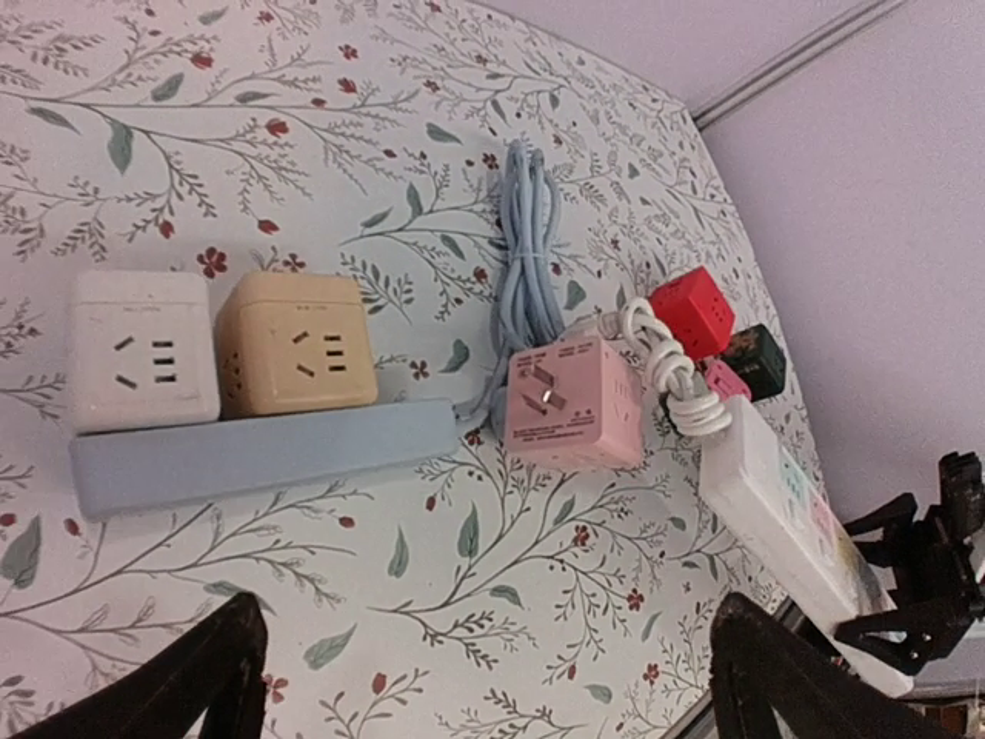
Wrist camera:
<question>Which side of the photo is the white power strip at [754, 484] not on, left or right?
(1) right
(2) left</question>
<answer>2</answer>
<question>If this photo were mirrored by mistake, on which side of the white power strip would the beige cube plug appear, right or left?
(1) left
(2) right</question>
<answer>2</answer>
<question>If you spun the picture half a turn, which of the beige cube plug or the white power strip would sit higher in the frame?
(1) the white power strip
(2) the beige cube plug</question>
<answer>1</answer>
<question>If air were blown at the beige cube plug from the outside inward toward the photo's middle, which way would the beige cube plug be pushed, left or right?
(1) right
(2) left</question>
<answer>1</answer>
